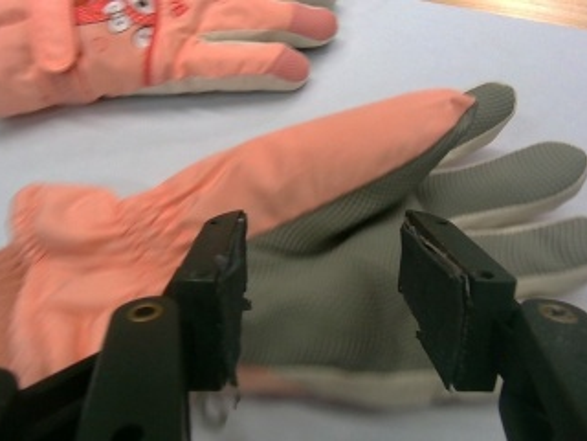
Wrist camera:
Operator: Looking at this photo, what's the depth of the spot at pixel (586, 414)? No need to be exact. Reply in plain English.
Robot: The spot at pixel (586, 414) sits about 47 millimeters away.
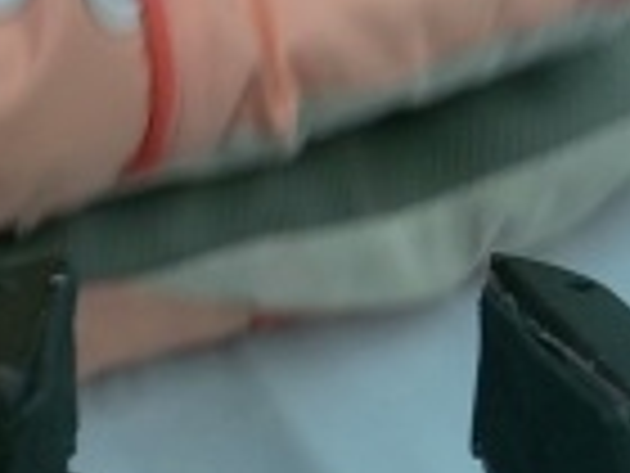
Operator: Looking at this photo, what's the depth of the spot at pixel (263, 51)? No need to be exact. Reply in plain English.
Robot: The spot at pixel (263, 51) sits about 138 millimeters away.
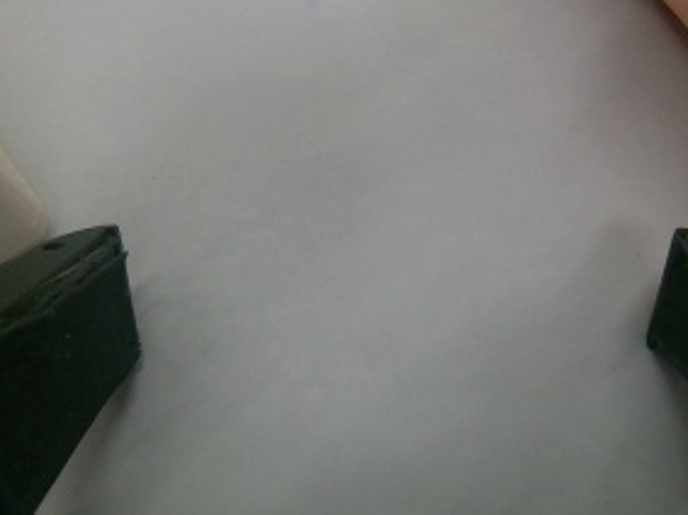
Operator: Looking at this photo, what's the depth of the spot at pixel (399, 346)? No need to be exact. Reply in plain English.
Robot: The spot at pixel (399, 346) sits about 97 millimeters away.
